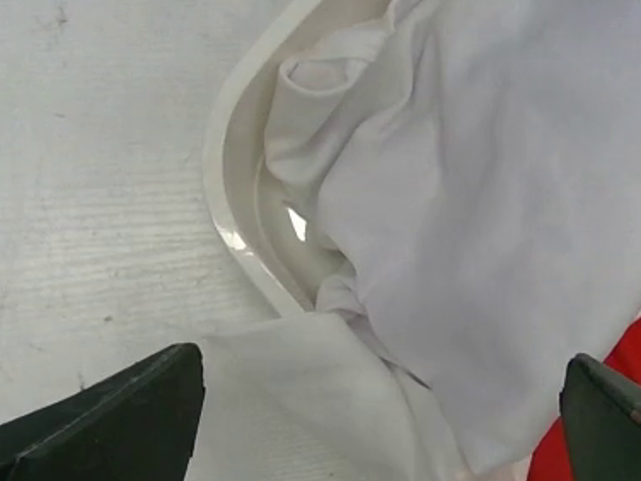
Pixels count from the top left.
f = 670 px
Between the spot at <213, 94> and the plain white t-shirt at pixel <542, 127>, the greater distance from the camera belongs to the spot at <213, 94>.
The estimated depth of the spot at <57, 268> from the camera is 33.4 centimetres.
In this photo, of the spot at <612, 57> and the spot at <248, 195>, the one closer to the camera is the spot at <612, 57>.
The depth of the spot at <554, 193> is 23.7 centimetres.
